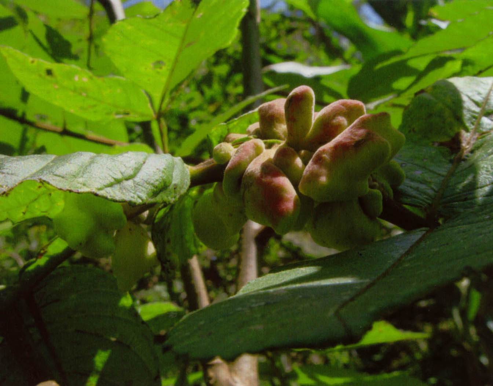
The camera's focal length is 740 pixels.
Relative to the camera, the unripe green fruit at (345, 165) sits at a depth of 0.21 m.
The camera is separated from the green leaf at (218, 121) by 0.29 m.
Between the cluster of fruit at (305, 173) and the drooping leaf at (176, 231), the more distant from the lens is the drooping leaf.
The camera is separated from the point at (468, 118) by 0.26 m.
Of the two, the point at (97, 115) and the point at (430, 195), the farther is the point at (97, 115).
